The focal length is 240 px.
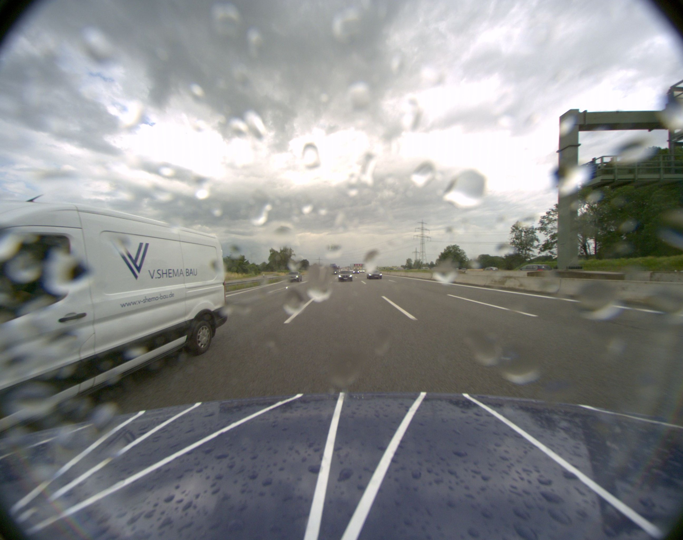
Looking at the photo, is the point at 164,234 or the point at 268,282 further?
the point at 268,282

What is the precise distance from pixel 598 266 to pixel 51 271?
6902cm

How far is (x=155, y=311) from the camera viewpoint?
3.44m

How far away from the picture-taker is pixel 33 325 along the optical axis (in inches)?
91.3

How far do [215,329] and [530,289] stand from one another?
1562 centimetres

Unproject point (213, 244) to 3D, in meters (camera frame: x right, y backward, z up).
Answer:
(-2.85, -5.30, 0.62)

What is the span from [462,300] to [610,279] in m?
6.95

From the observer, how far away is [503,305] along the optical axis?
389 inches

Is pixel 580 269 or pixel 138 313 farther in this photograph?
pixel 580 269

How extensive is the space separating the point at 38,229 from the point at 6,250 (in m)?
0.37

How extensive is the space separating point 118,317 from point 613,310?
1299 cm

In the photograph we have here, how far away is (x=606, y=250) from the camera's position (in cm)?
6427

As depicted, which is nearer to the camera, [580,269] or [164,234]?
[164,234]

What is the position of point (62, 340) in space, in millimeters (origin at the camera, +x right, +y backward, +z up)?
(-2708, -2313, -647)

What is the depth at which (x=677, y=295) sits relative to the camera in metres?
7.57

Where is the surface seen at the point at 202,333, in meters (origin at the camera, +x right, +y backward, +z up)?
(-2.68, -4.59, -1.15)

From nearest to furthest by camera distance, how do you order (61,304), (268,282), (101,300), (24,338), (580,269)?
1. (24,338)
2. (61,304)
3. (101,300)
4. (580,269)
5. (268,282)

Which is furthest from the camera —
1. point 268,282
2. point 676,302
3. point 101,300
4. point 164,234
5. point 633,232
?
point 633,232

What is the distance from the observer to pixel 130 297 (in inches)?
122

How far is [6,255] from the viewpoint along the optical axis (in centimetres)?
203

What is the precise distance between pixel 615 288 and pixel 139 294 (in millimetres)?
14609

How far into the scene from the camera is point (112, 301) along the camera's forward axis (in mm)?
2863

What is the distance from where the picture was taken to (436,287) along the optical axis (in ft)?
60.6
